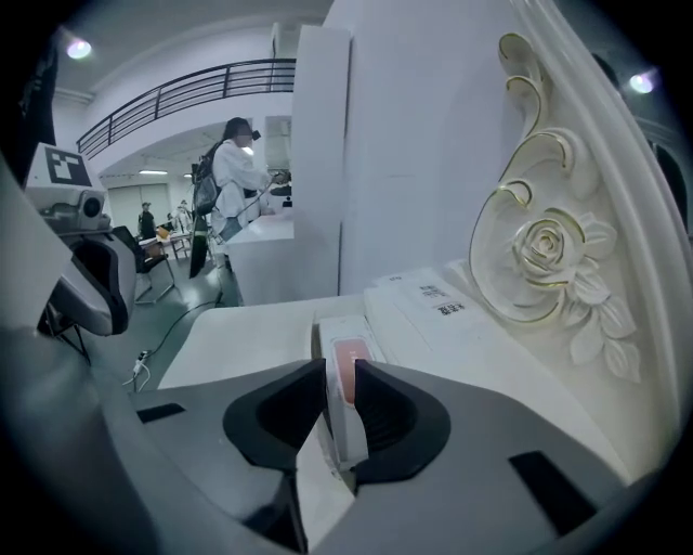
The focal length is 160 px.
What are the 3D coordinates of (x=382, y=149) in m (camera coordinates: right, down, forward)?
(0.104, -0.362, 0.382)

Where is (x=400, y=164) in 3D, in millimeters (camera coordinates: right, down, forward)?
(127, -266, 326)

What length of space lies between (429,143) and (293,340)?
414 mm

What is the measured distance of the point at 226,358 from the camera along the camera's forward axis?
19.4cm

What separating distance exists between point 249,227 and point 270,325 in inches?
41.87

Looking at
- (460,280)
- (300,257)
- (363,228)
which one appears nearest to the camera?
(460,280)

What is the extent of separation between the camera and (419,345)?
0.127m

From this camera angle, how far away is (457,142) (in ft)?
0.573

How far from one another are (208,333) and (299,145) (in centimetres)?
78.9

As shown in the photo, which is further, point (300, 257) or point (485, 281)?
point (300, 257)

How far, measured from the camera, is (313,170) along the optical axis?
2.203 ft

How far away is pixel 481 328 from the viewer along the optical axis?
0.439 ft

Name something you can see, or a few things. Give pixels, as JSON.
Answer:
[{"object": "pink panel", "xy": [348, 371]}]

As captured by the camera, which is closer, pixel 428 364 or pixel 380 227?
pixel 428 364

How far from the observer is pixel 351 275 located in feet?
2.473

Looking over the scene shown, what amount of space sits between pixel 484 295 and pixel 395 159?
36.2 cm

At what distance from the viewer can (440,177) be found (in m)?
0.227

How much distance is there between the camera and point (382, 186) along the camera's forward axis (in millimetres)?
416
